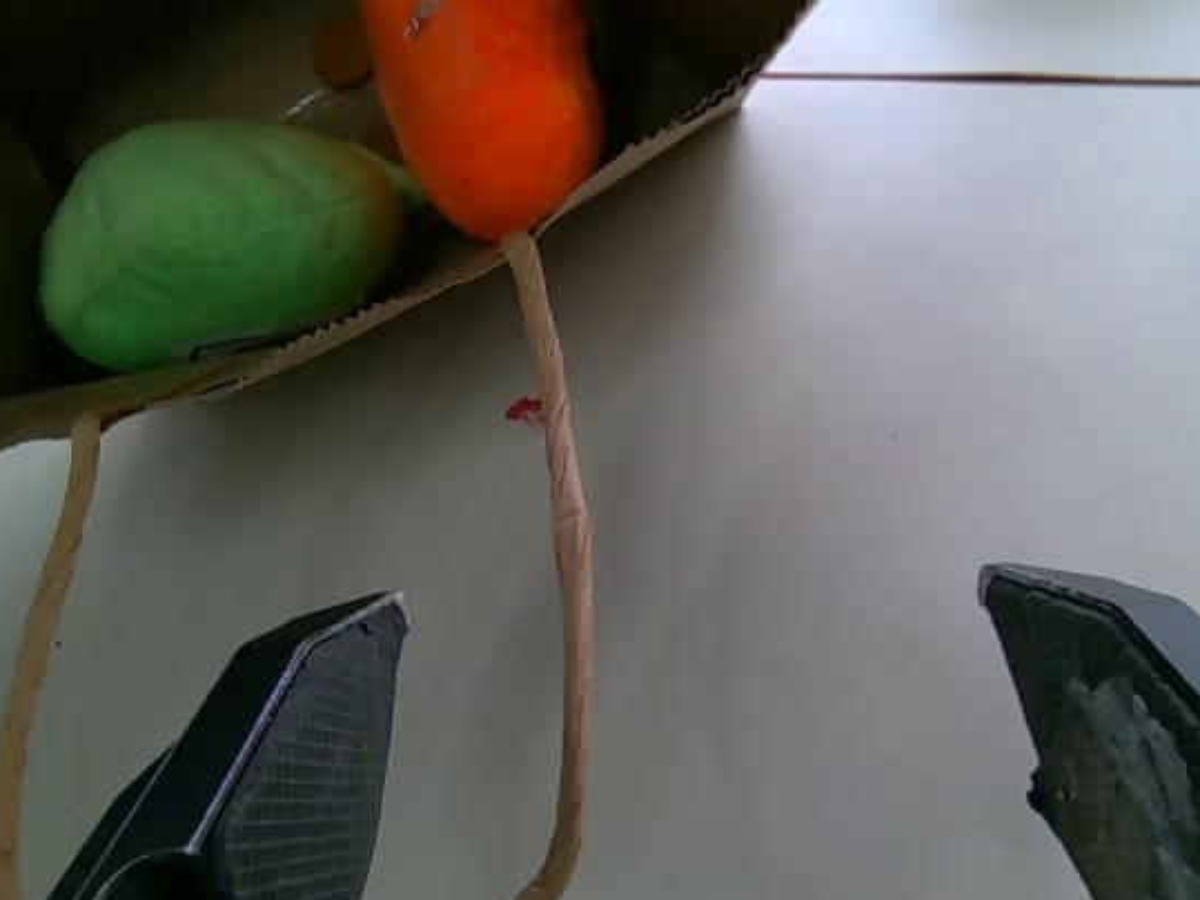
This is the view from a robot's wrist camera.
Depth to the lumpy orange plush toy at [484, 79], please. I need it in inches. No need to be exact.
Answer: 7
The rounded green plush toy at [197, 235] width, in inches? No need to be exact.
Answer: 2
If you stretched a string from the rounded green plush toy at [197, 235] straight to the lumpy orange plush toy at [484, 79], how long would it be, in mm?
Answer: 70
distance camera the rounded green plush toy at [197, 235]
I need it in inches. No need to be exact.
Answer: 7
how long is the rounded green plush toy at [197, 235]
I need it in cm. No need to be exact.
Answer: 8
